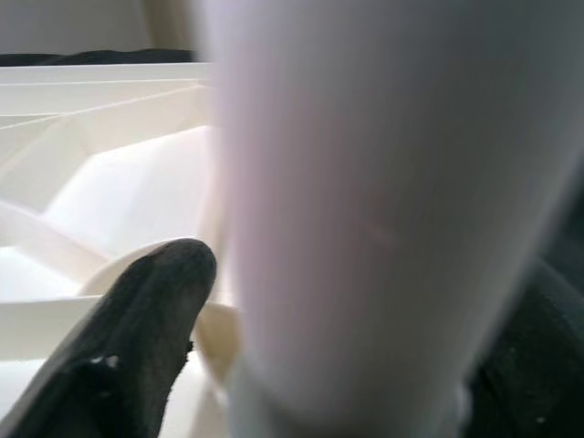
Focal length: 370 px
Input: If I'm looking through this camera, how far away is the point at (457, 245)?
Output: 6.3 cm, roughly.
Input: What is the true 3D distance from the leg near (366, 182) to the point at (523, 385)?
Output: That's roughly 4.3 cm.
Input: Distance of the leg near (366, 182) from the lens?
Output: 6.0 cm or so.
